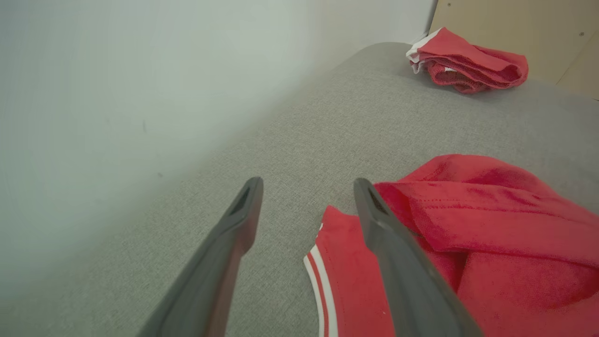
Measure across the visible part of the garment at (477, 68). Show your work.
True size ≈ 16.5 cm
Opposite edges: (413, 45), (520, 84)
Size in the image = sqrt((520 - 413)^2 + (84 - 45)^2) = 114 px
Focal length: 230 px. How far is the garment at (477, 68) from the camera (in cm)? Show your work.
Depth = focal length * true size / size in the image = 230 * 16.5 / 114 = 33.3 cm
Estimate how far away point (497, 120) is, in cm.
31.4
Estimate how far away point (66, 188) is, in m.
0.30
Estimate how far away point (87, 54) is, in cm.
25.7
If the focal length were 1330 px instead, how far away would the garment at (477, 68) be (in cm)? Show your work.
Depth = focal length * true size / size in the image = 1330 * 16.5 / 114 = 192.5 cm
